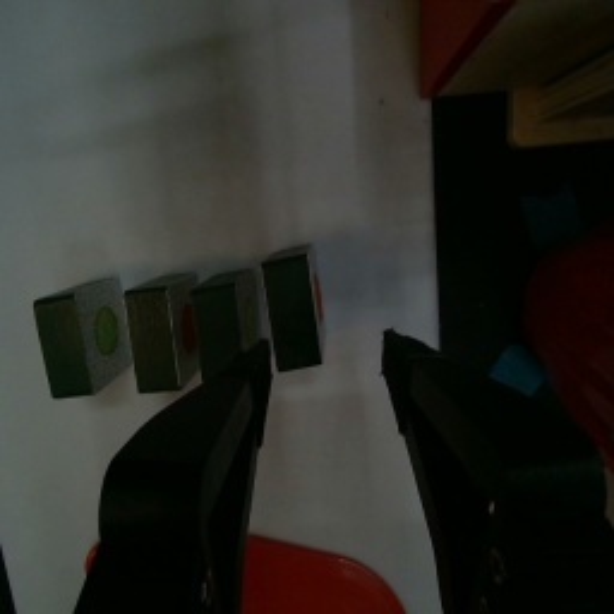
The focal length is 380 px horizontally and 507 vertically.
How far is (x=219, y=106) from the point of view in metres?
0.181

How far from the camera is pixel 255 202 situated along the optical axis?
0.187 meters

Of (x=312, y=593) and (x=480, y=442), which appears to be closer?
(x=480, y=442)

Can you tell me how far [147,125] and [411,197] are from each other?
13.2 centimetres

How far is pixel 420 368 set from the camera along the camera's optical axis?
10.8cm

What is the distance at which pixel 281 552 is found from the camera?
21.0 centimetres

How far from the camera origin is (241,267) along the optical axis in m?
0.192

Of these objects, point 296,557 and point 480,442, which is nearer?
point 480,442

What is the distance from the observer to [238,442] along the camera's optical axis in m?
0.100

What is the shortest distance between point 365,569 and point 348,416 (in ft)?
0.221

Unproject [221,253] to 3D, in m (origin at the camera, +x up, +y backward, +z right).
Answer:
(0.021, -0.192, -0.045)

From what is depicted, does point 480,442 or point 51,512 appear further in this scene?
point 51,512

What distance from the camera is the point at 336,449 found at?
0.678 ft

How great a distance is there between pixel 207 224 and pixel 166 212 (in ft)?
0.071

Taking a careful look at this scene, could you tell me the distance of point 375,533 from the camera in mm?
212

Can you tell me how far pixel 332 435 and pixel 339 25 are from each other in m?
0.154

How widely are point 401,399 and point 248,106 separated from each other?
125mm

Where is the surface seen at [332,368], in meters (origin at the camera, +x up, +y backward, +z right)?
(-0.024, -0.197, 0.012)

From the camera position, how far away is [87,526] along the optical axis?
0.226m

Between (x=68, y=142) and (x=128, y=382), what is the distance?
0.098 metres

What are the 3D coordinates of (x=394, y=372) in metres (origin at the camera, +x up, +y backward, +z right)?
(-0.017, -0.131, 0.030)
